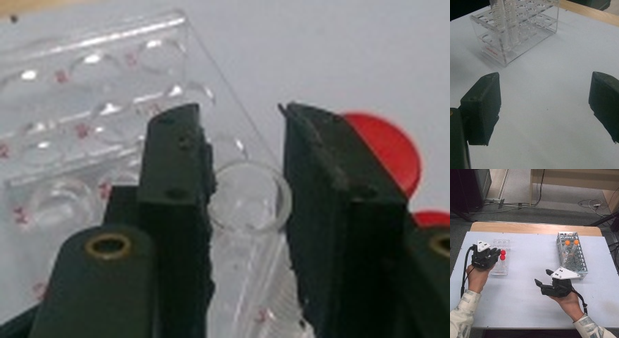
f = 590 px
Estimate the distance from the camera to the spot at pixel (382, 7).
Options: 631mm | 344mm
344mm
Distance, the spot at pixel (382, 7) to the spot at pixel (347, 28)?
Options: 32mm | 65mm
32mm
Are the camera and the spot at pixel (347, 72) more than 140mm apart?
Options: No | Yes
Yes
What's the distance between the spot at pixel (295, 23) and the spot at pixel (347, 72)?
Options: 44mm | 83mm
44mm
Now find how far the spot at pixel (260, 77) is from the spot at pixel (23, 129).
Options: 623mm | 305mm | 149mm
149mm
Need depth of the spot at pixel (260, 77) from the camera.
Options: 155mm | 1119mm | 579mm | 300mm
300mm
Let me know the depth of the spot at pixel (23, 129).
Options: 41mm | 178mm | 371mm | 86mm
178mm
